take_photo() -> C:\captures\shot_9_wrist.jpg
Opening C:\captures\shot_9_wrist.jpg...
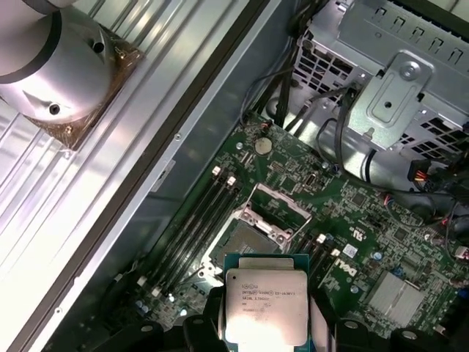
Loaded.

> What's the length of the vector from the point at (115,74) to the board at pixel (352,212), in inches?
13.3 inches
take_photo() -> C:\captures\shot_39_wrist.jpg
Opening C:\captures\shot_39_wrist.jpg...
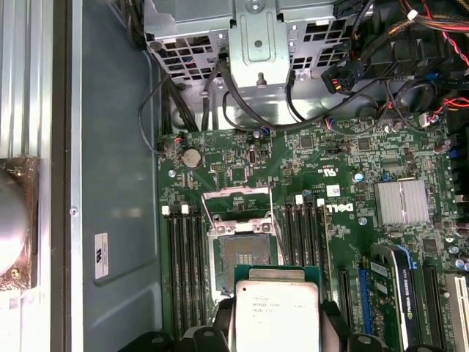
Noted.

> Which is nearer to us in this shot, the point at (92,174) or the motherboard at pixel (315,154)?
the point at (92,174)
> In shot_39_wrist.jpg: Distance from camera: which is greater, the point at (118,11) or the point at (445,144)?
the point at (445,144)
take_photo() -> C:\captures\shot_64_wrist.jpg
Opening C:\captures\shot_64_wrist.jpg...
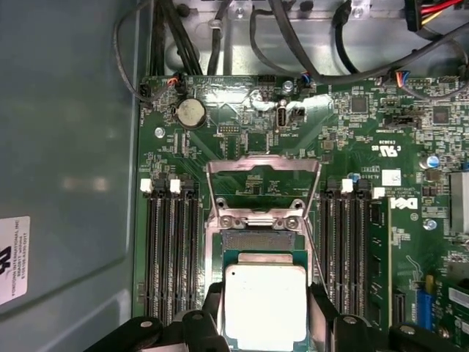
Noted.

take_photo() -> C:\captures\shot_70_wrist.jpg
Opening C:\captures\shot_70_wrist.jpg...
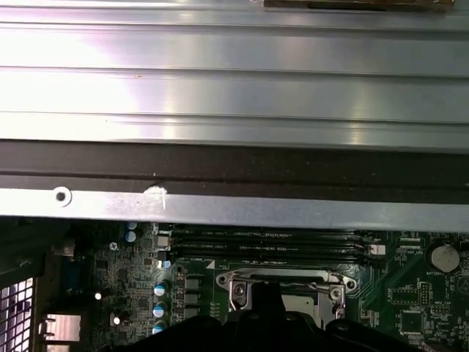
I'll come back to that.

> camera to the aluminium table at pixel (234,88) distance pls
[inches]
9.8 inches
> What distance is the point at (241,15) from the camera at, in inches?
9.8 inches
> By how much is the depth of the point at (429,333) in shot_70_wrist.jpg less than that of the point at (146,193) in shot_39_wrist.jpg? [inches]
3.2 inches
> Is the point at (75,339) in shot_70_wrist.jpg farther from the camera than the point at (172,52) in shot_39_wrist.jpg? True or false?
false
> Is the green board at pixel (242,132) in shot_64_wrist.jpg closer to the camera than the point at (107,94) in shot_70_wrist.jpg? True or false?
true
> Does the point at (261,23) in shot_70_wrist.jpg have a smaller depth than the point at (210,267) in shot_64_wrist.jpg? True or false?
false
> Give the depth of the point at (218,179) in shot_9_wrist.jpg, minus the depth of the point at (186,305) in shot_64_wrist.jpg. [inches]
4.9 inches
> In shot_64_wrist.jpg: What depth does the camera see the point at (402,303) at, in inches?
7.6 inches
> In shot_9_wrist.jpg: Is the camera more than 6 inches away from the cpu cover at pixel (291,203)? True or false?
true
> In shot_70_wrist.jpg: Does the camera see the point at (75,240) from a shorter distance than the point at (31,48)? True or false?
true
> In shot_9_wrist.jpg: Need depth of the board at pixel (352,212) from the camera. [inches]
12.7 inches
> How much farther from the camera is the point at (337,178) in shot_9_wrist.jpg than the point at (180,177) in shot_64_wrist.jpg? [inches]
4.5 inches
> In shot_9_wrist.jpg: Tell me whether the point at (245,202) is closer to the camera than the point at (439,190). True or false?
false
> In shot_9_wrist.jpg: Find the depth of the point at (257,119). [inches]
13.4 inches
